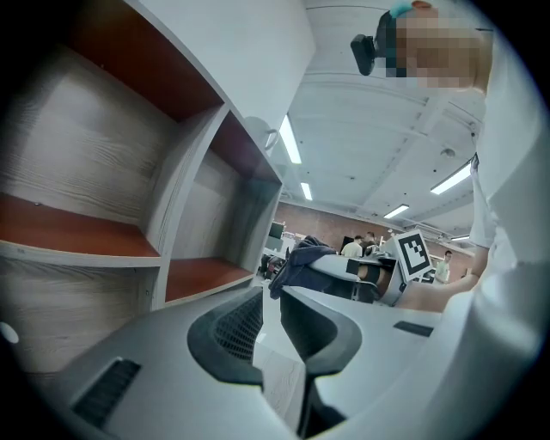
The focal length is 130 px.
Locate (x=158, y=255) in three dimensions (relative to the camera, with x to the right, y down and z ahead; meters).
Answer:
(-0.132, 0.039, 0.113)

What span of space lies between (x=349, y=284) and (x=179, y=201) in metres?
0.247

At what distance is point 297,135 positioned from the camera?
2050 mm

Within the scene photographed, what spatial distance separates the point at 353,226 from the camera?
4.481 meters

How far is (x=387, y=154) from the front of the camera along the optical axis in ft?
5.460

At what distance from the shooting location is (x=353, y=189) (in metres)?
3.257

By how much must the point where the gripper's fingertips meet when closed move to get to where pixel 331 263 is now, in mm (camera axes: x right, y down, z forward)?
(69, 6, 58)

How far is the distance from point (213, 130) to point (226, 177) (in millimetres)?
211

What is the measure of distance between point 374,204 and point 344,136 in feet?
9.193

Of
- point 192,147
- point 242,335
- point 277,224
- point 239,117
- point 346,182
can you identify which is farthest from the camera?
point 346,182

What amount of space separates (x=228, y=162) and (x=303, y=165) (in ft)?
9.934

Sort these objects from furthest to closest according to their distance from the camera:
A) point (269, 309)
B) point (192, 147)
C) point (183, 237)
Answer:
1. point (269, 309)
2. point (183, 237)
3. point (192, 147)

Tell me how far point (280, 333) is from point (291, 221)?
3.939m

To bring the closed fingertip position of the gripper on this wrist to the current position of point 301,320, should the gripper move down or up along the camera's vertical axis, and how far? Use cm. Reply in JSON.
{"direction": "down", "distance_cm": 1.8}

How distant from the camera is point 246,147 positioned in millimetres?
227

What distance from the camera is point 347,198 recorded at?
393.2 cm

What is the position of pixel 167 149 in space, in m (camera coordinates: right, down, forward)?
(-0.180, -0.118, 0.159)

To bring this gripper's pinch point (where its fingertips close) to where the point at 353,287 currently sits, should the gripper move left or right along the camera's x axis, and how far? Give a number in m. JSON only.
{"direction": "right", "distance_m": 0.106}

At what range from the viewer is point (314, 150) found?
233.7cm

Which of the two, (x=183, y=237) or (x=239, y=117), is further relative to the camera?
(x=183, y=237)

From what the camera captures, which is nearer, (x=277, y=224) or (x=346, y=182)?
(x=277, y=224)

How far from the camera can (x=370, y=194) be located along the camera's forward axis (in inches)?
121.10

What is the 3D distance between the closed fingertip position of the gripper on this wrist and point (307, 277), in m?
0.088

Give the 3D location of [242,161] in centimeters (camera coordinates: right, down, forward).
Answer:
(-8.1, -14.6, 29.0)

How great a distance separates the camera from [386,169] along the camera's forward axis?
79.05 inches

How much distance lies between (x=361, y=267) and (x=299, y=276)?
9.0 cm
